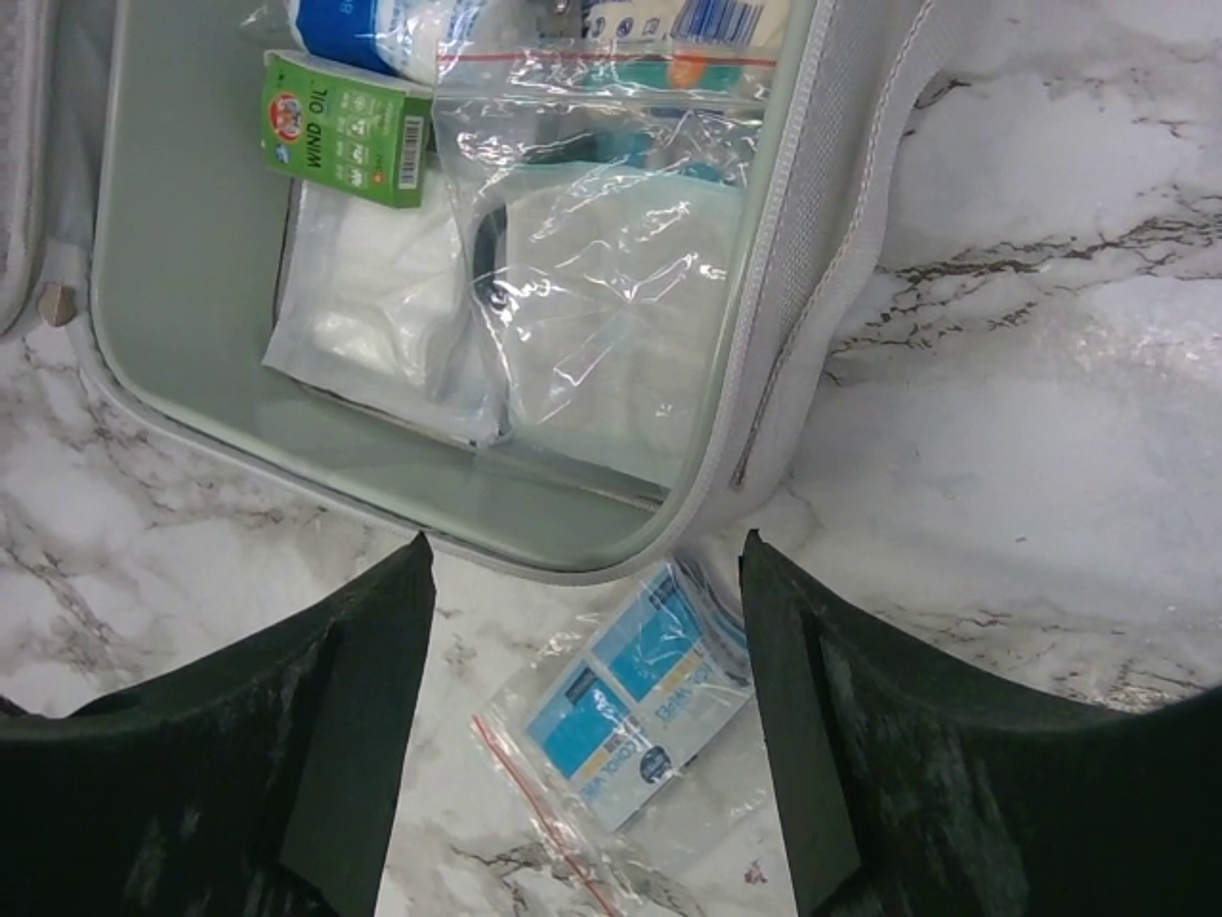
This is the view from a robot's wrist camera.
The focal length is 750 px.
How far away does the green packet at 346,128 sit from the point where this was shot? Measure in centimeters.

around 23.9 centimeters

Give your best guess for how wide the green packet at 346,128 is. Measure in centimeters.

around 3.8 centimeters

